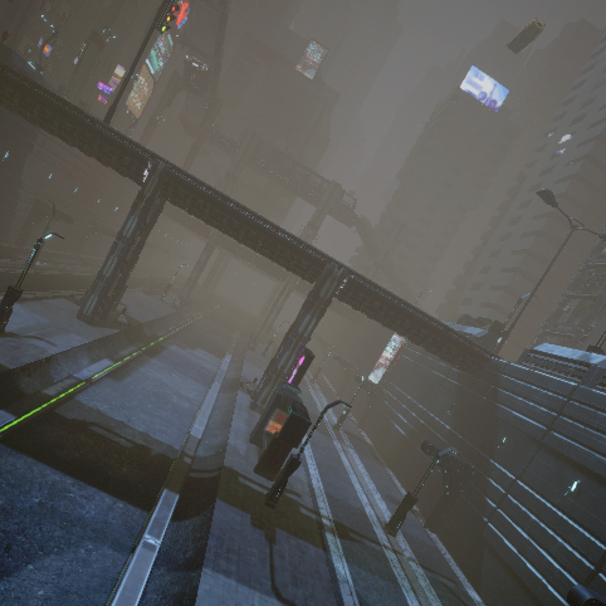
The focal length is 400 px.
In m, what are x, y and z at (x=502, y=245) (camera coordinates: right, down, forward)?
(32.10, -8.80, 68.37)

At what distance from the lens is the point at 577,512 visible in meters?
18.0

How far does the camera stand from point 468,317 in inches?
1712

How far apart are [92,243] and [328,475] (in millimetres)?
46277

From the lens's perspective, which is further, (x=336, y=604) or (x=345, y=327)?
(x=345, y=327)

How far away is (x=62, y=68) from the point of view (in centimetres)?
5025

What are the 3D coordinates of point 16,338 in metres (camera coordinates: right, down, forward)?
(-14.25, 1.84, 19.17)

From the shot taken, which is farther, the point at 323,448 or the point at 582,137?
the point at 582,137

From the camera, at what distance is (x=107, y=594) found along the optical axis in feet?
32.9

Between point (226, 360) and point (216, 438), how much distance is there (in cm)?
1908

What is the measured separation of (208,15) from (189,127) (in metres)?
20.0

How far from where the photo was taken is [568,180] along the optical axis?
61598 millimetres

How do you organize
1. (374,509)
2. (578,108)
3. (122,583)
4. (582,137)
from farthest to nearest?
(578,108) > (582,137) > (374,509) > (122,583)

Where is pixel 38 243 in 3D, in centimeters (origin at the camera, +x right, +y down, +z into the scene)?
(-1230, -268, 1835)

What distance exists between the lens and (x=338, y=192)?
242 ft

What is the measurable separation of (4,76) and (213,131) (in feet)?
164

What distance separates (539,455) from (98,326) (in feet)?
94.2

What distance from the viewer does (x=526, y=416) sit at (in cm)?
2389

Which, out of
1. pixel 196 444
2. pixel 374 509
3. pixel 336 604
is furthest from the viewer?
pixel 374 509

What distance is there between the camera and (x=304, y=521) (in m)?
17.3

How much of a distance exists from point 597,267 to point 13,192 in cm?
5574

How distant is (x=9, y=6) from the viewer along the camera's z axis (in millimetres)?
31983

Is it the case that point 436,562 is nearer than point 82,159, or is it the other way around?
point 436,562
